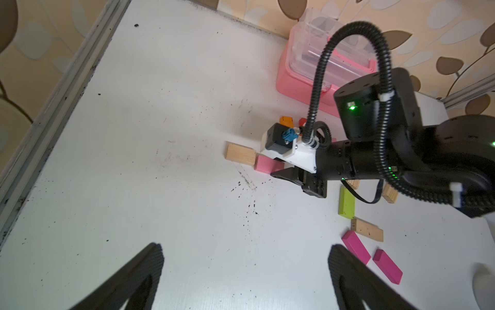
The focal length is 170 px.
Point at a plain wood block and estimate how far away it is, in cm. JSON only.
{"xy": [241, 154], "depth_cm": 34.5}
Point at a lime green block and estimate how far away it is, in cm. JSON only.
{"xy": [348, 199], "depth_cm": 38.7}
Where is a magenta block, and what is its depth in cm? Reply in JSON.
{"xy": [385, 264], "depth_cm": 36.0}
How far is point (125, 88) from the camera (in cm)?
33.6
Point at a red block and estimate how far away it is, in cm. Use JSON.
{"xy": [267, 165], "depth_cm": 35.4}
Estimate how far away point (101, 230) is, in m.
0.258
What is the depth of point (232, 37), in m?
0.461
